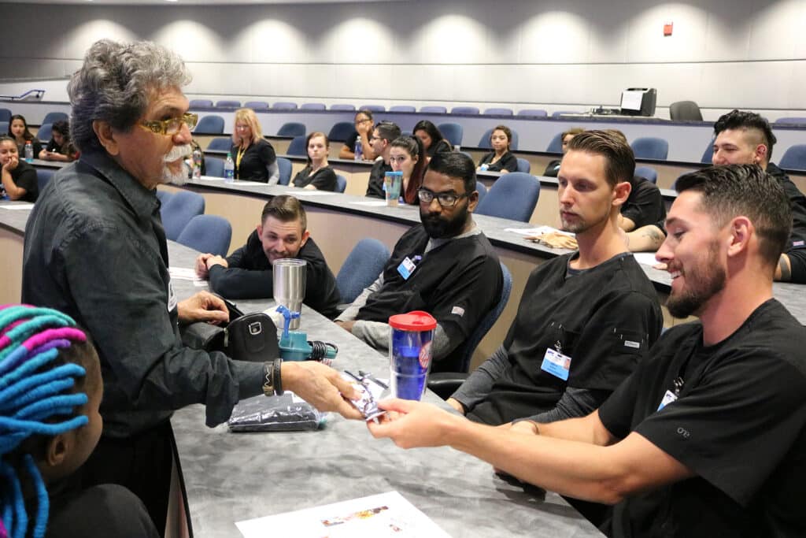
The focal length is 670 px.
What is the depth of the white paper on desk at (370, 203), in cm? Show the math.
Edges: (351, 201), (386, 205)
Physical span ≈ 24.4 cm
Span in pixels = √((386 − 351)² + (205 − 201)²) = 35 px
Depth = focal length × physical span / span in pixels = 670 × 24.4 / 35 = 467.1 cm
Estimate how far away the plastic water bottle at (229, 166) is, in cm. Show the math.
Edges: (230, 152), (229, 180)
Physical span ≈ 25.4 cm
Span in pixels = √((230 − 229)² + (180 − 152)²) = 28 px
Depth = focal length × physical span / span in pixels = 670 × 25.4 / 28 = 607.8 cm
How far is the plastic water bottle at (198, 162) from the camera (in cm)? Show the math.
Edges: (197, 149), (198, 178)
Physical span ≈ 26.3 cm
Span in pixels = √((198 − 197)² + (178 − 149)²) = 29 px
Depth = focal length × physical span / span in pixels = 670 × 26.3 / 29 = 607.6 cm
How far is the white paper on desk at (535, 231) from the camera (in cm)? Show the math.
Edges: (504, 230), (574, 234)
Physical span ≈ 38.3 cm
Span in pixels = √((574 − 504)² + (234 − 230)²) = 70 px
Depth = focal length × physical span / span in pixels = 670 × 38.3 / 70 = 366.6 cm
